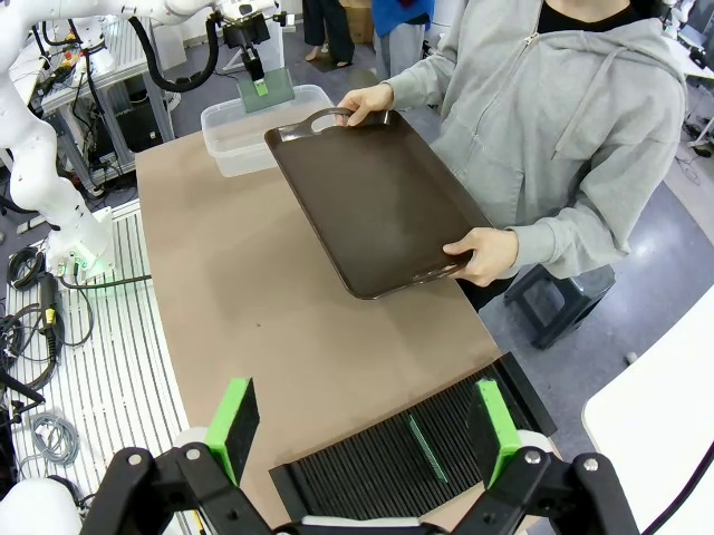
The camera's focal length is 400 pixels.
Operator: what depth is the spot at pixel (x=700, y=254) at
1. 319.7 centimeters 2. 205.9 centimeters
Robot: 2. 205.9 centimeters
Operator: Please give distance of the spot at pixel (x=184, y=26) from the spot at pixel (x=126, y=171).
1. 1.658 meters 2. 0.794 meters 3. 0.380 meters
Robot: 1. 1.658 meters
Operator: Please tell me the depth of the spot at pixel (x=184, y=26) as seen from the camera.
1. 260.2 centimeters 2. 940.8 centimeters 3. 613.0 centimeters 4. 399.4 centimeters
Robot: 1. 260.2 centimeters
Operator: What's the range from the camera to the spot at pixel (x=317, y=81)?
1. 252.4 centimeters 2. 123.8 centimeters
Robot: 1. 252.4 centimeters
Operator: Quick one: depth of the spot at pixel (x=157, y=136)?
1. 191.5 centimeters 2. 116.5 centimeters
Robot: 1. 191.5 centimeters
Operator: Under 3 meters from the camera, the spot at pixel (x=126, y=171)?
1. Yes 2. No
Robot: 1. Yes
